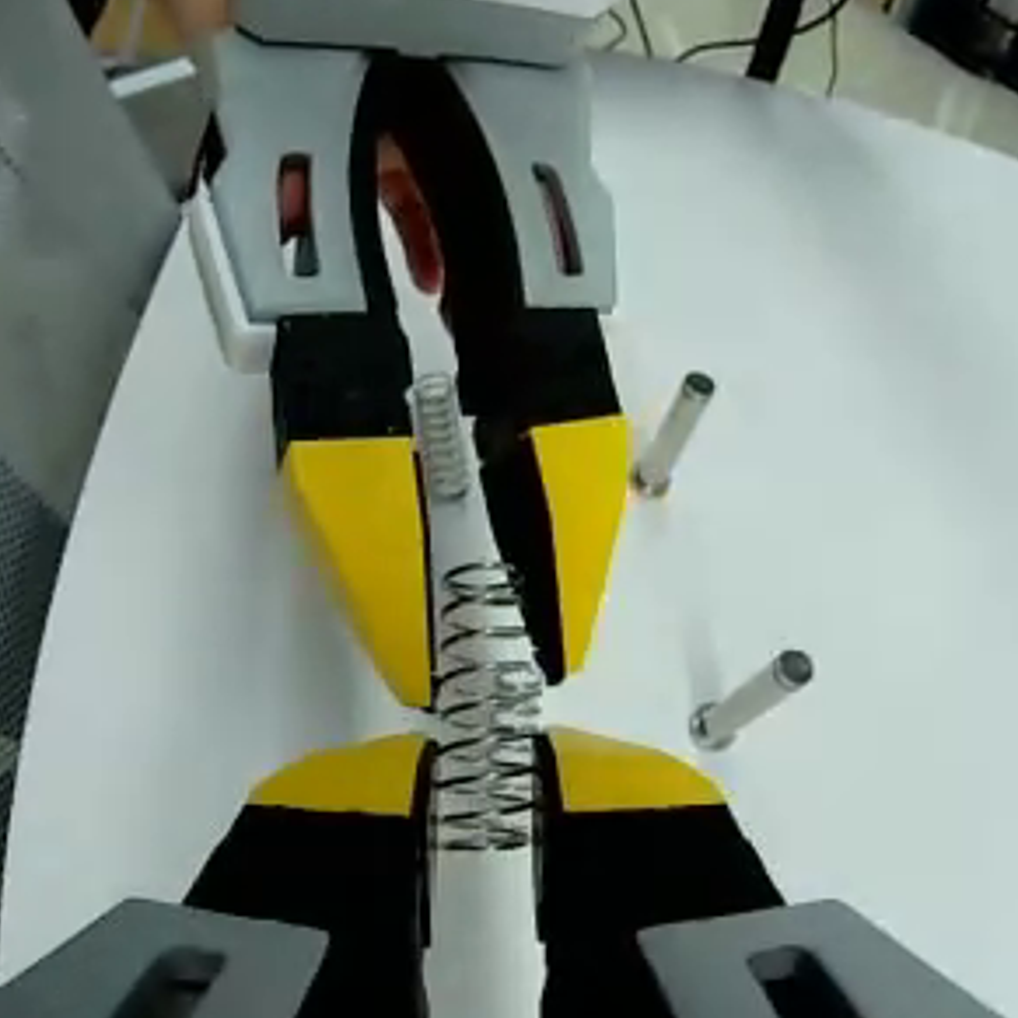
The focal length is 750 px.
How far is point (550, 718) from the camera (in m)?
0.216
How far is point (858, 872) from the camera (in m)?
0.184
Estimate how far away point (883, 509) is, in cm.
28.4
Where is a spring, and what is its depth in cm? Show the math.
Position in the image: (488, 680)
Endpoints: (434, 704), (539, 706)
Size in the image = √((539 − 434)² + (706 − 704)²) = 105 px
True size ≈ 1.9 cm
Distance from the camera = focal length × true size / size in the image = 750 × 1.9 / 105 = 13.6 cm
